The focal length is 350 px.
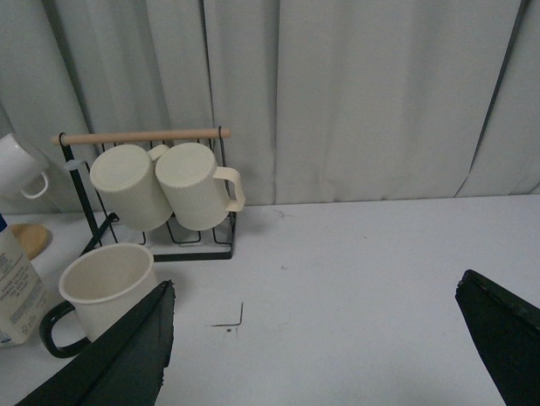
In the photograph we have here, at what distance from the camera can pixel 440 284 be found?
0.463 meters

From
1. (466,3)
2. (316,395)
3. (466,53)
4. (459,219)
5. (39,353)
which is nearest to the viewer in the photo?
(316,395)

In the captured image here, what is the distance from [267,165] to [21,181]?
0.366 meters

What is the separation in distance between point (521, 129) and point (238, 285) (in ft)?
1.688

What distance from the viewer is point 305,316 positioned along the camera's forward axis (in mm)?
424

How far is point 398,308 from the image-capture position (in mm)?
429

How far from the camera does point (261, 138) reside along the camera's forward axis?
22.17 inches

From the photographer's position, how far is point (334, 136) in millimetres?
558

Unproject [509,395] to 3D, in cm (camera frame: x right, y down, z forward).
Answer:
(5.7, 4.5, 8.1)

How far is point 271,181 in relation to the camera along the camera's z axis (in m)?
0.617

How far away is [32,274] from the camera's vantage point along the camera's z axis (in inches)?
15.18

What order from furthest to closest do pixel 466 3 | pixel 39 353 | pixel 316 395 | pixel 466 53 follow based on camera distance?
pixel 466 53
pixel 466 3
pixel 39 353
pixel 316 395

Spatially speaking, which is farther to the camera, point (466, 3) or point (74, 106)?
point (74, 106)

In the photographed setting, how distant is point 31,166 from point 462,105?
0.648 metres

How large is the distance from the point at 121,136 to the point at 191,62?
14.2cm

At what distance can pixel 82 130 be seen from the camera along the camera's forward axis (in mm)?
551

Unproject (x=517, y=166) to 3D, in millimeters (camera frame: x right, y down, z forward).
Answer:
(439, -64, 605)

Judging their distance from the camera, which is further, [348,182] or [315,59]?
[348,182]

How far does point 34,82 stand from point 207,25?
0.864ft

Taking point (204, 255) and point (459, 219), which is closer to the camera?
point (204, 255)

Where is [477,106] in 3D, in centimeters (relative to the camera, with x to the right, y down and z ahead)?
(32.1, -14.9, 53.0)

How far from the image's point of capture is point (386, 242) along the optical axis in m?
0.545

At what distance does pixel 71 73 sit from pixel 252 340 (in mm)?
456
